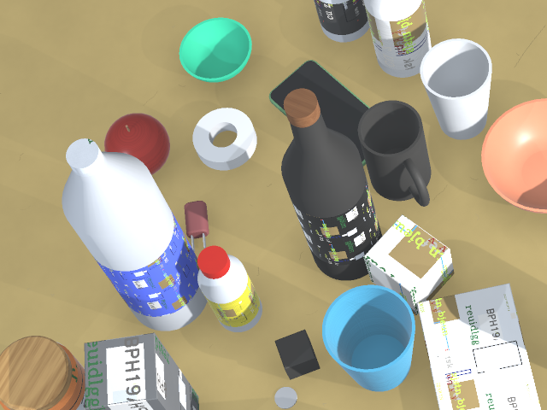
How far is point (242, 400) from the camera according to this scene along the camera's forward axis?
1485 millimetres

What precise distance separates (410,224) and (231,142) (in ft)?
0.845

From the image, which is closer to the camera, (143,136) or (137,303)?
(137,303)

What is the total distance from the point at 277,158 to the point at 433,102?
19.4 cm

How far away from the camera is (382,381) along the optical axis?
1.418 metres

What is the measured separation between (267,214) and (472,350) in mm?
280

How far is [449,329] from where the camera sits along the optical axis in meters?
1.448

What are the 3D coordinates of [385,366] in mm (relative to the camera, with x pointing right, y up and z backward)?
(106, -152, -1374)

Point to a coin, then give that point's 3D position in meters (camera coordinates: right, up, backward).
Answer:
(285, 397), at (0.013, -0.195, -1.476)

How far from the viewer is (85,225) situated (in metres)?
1.330

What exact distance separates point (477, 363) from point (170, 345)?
0.323 m

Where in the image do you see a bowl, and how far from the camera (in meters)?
(215, 49), 1.680 meters

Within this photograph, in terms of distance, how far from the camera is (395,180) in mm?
1512

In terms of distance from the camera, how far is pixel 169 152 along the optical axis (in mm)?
1634

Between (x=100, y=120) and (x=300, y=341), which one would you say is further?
(x=100, y=120)

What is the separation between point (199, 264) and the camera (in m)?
1.417

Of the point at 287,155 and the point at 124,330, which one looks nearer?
the point at 287,155

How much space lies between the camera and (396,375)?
141.8cm

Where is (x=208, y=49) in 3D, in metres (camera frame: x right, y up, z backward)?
(-0.074, 0.179, -1.682)
